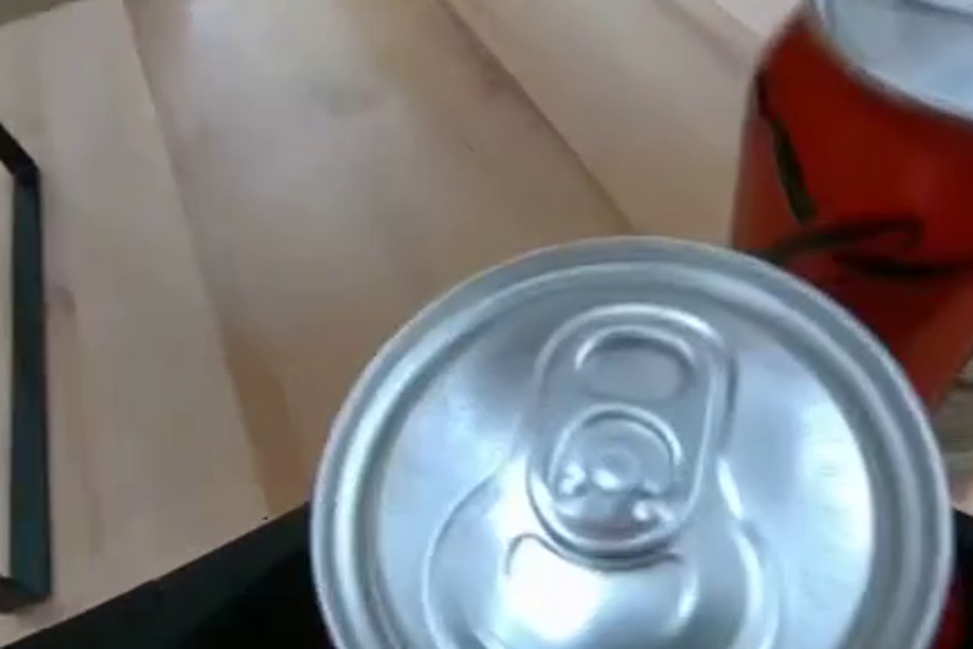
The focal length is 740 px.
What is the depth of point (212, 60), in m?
0.350
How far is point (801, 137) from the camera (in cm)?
9.8
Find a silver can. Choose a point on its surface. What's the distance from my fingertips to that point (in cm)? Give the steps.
Where the fingertips would meet: at (620, 510), depth ≈ 10.9 cm
Silver can: at (631, 509), depth ≈ 7.2 cm
Ahead = object depth − fingertip depth = 7.2 − 10.9 = -3.7 cm
Right of the fingertips ≈ -0.3 cm
Down from the fingertips ≈ -0.6 cm
Total distance = √(ahead² + right² + down²) = √((-3.7)² + (-0.3)² + (-0.6)²) = 3.8 cm
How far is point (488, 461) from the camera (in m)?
0.076
